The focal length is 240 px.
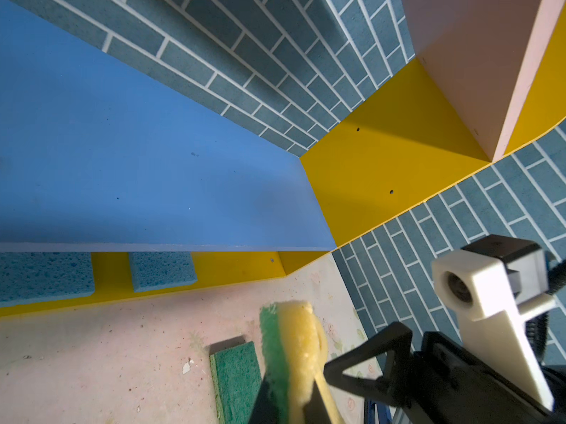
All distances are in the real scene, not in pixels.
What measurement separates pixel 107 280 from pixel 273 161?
0.929 feet

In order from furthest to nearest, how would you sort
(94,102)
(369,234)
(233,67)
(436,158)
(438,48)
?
1. (369,234)
2. (233,67)
3. (436,158)
4. (438,48)
5. (94,102)

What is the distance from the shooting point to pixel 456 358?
15.3 cm

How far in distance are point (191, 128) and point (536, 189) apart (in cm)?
73.4

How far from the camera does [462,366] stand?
5.73 inches

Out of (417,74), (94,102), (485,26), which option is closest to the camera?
(485,26)

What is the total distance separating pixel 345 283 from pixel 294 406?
78.9 centimetres

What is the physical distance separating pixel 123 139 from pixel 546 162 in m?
0.802

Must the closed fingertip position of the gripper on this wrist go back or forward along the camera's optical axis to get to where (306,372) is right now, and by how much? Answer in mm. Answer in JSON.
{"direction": "back", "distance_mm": 22}

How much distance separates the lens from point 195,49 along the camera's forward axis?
423mm

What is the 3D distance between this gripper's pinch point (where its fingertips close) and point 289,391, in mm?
26

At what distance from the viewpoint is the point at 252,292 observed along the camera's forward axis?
0.432 meters

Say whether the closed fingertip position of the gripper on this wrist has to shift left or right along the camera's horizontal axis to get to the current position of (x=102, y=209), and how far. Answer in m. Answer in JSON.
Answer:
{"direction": "left", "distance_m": 0.132}

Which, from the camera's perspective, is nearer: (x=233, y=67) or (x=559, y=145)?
(x=233, y=67)

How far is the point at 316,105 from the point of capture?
0.640m

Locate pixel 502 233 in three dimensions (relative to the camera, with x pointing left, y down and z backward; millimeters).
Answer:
(-534, 51, -565)

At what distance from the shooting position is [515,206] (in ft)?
1.831

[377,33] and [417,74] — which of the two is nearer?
[417,74]

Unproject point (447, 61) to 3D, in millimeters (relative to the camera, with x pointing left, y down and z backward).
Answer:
(-191, -161, -287)

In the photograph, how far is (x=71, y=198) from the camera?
0.166m

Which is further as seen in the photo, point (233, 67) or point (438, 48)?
point (233, 67)

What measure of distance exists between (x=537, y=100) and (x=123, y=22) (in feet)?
1.831

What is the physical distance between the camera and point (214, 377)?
301 mm

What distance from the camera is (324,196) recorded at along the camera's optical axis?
1.573 feet

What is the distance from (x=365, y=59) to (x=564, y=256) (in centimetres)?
59.5

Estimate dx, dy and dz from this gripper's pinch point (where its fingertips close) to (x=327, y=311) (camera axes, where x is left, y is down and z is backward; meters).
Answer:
(-0.111, 0.178, -0.491)

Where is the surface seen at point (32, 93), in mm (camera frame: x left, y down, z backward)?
(182, -81, -184)
